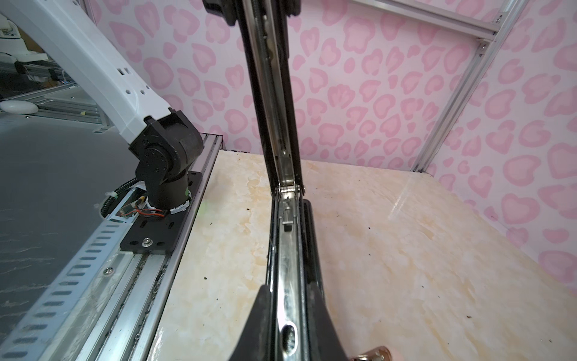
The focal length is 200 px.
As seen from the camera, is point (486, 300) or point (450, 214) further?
point (450, 214)

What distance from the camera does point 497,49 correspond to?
562 millimetres

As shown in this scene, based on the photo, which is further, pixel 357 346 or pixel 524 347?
pixel 524 347

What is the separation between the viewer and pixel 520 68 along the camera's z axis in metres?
0.517

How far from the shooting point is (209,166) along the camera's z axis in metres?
0.494

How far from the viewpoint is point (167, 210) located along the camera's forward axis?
1.116 ft

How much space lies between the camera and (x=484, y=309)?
0.320 metres

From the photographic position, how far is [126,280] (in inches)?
10.16

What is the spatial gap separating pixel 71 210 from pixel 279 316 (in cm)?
42.6

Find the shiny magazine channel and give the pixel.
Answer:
[288, 265]

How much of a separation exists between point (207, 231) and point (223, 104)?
389 mm

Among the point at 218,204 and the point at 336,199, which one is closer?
the point at 218,204

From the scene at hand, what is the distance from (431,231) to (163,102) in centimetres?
57.3

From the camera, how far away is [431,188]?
62.1 cm

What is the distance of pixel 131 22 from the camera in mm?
478

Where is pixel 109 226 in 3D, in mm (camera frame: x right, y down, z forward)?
(-276, 65, 313)

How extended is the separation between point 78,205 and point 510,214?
3.044 feet
